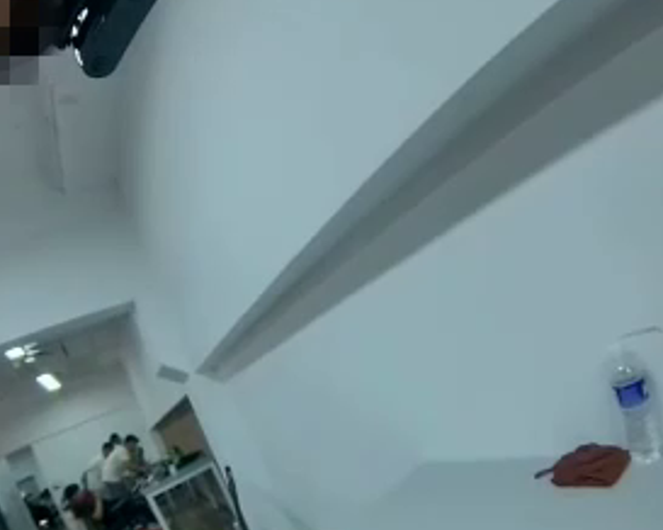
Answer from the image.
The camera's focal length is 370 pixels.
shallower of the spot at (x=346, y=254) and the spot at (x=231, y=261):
the spot at (x=346, y=254)
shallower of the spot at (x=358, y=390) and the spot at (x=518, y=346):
the spot at (x=518, y=346)
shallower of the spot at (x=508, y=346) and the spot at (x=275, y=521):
the spot at (x=508, y=346)
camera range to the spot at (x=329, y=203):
826 mm
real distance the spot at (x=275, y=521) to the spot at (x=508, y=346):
1974 mm
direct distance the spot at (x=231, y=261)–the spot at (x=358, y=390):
613 mm
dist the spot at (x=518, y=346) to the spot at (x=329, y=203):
497 mm
